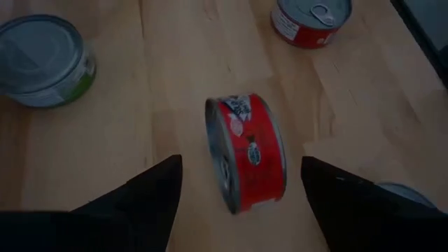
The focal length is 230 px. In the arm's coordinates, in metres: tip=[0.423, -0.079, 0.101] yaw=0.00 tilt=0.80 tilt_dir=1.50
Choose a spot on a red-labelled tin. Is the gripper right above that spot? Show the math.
Red-labelled tin: pixel (246, 150)
Spot straight below the gripper: (241, 177)
Error right in the picture ≈ 0.003 m
Error up in the picture ≈ 0.014 m
Picture right, in the arm's axes = (cos(yaw), sin(yaw)) = (cos(0.00), sin(0.00)) = (1.000, 0.000)
Picture up, in the arm's axes = (-sin(yaw), cos(yaw)) = (0.000, 1.000)
Move = error right × picture right + error up × picture up = 0.003 × (1.000, 0.000) + 0.014 × (0.000, 1.000) = (0.003, 0.014) m
New position = tip + move = (0.423, -0.079) + (0.003, 0.014) = (0.426, -0.065) m
Length of the move = √(0.003² + 0.014²) = 0.014 m
Lined up (within 0.02 m)? 0.014 < 0.02, so yes
